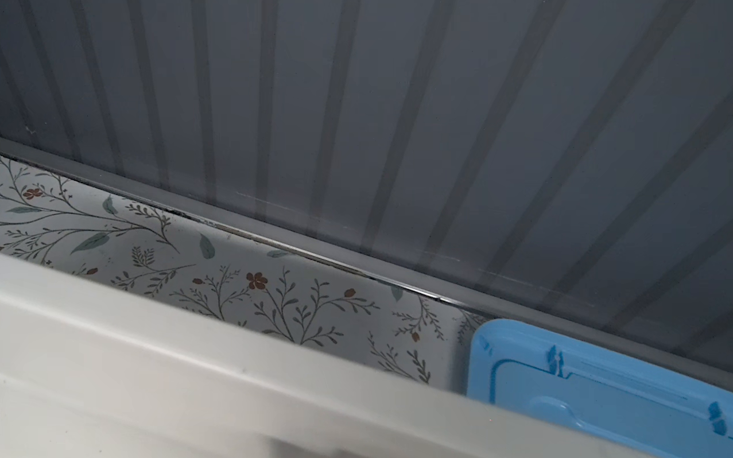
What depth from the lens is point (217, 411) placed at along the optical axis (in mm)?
97

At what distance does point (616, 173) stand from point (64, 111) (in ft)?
1.599

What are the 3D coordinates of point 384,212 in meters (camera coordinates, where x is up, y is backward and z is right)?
(0.012, -0.363, 0.011)

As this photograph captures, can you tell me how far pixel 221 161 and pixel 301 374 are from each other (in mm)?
315

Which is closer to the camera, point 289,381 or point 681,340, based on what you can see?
point 289,381

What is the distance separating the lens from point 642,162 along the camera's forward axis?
0.303 m

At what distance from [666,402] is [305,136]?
32.6 cm

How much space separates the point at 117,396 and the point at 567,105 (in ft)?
0.976

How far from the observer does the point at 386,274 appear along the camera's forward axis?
36.7 cm

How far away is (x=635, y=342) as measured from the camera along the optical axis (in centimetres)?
39.0

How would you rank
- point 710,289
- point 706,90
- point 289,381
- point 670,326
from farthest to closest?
point 670,326, point 710,289, point 706,90, point 289,381

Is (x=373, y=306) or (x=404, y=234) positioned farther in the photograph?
(x=404, y=234)

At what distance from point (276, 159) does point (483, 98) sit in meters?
0.169

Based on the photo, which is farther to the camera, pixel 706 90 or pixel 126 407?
pixel 706 90

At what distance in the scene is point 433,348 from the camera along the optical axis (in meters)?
0.310

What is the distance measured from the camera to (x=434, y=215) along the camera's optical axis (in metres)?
0.356

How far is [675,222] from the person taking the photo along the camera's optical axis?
32.5cm

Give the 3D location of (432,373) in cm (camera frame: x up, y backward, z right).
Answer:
(-10.2, -29.5, 4.6)

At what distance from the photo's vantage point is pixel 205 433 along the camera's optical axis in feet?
0.348

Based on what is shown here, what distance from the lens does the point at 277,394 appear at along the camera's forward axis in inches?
3.39

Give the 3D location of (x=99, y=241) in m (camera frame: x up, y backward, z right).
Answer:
(-0.010, -0.298, -0.234)

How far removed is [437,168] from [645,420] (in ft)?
0.722

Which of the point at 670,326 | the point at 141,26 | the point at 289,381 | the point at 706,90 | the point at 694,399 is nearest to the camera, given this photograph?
the point at 289,381
